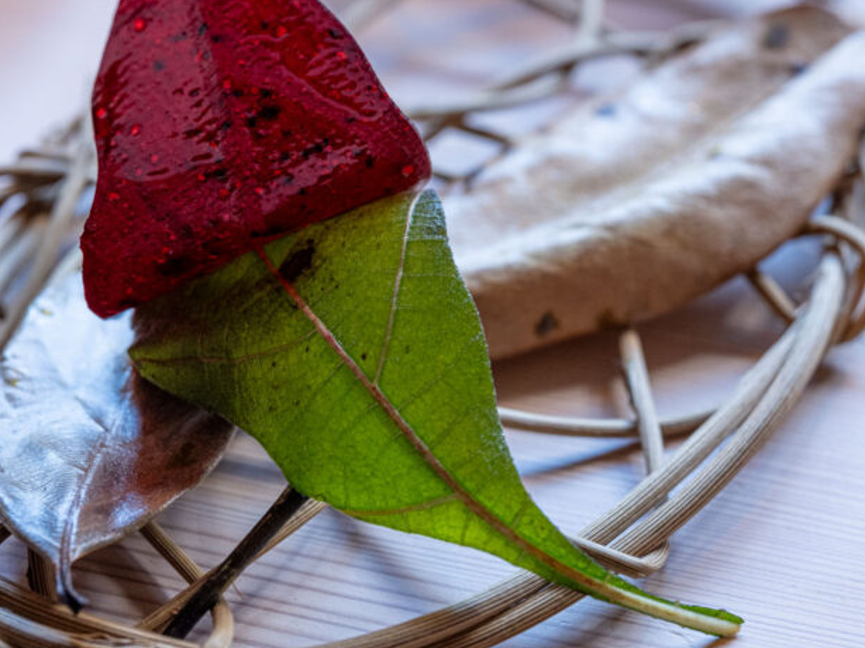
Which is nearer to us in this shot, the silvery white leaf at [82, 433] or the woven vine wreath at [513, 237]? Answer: The silvery white leaf is in front.
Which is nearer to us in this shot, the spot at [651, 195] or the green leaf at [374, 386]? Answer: The green leaf at [374, 386] is in front.
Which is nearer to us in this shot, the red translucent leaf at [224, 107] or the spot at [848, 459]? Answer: The red translucent leaf at [224, 107] is in front.
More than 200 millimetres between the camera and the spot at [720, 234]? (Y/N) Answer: Y.
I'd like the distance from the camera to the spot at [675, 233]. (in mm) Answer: 277 millimetres from the camera.
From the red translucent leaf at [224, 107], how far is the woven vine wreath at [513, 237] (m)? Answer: Best guess: 0.062 metres.
